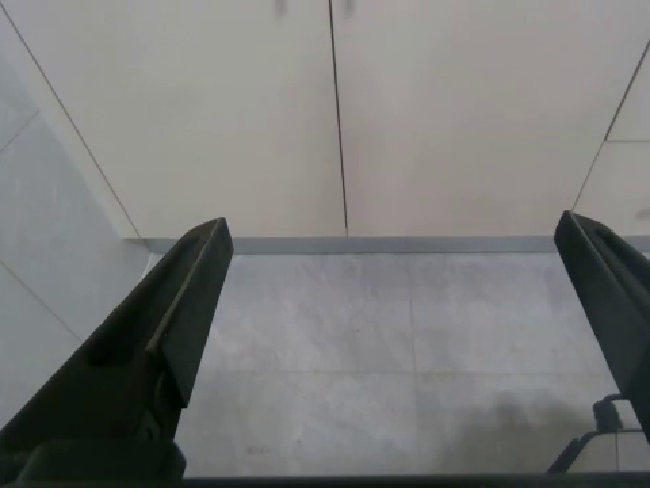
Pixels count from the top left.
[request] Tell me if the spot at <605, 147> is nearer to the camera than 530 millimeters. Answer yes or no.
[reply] No
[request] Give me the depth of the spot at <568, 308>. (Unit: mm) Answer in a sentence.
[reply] Looking through the camera, the spot at <568, 308> is about 873 millimeters away.
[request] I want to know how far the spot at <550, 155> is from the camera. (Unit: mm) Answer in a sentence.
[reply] The picture puts the spot at <550, 155> at a depth of 708 millimeters.
